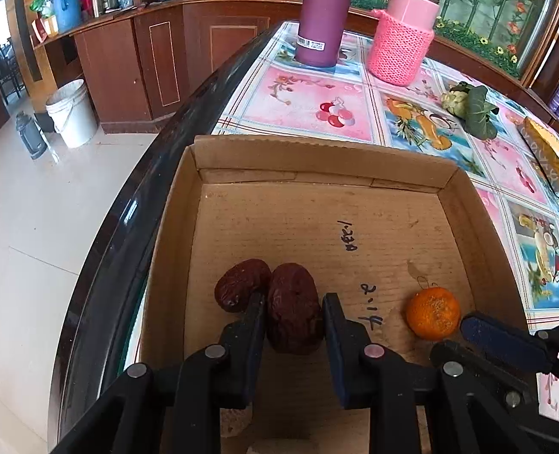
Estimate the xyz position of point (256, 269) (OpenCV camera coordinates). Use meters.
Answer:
(-0.012, 0.021, 0.132)

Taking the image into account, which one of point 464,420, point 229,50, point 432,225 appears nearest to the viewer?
point 464,420

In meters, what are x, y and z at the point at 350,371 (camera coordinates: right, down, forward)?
(0.021, 0.044, 0.069)

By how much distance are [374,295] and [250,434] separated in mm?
104

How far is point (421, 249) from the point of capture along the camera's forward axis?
0.536 feet

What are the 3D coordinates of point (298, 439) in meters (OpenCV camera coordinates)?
(0.007, 0.101, 0.094)

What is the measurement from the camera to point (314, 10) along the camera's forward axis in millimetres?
250

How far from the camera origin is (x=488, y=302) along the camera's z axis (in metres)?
0.134

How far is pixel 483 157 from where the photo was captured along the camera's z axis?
24.8 cm

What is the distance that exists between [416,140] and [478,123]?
0.450ft

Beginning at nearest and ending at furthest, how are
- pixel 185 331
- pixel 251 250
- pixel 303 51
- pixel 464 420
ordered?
1. pixel 464 420
2. pixel 185 331
3. pixel 251 250
4. pixel 303 51

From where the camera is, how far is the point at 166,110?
1.268 m

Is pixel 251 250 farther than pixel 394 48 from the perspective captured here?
No

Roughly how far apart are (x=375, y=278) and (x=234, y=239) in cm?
8.9

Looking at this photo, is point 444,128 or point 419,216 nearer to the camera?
point 419,216

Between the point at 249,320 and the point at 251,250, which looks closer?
the point at 249,320

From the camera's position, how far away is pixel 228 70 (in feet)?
0.921

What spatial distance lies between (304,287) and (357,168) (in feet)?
0.334

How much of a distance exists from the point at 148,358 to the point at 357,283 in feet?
0.387

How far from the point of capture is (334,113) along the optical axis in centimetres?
24.9

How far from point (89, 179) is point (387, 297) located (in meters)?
1.510

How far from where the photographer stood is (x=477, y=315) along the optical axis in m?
0.101

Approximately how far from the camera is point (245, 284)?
5.00 inches
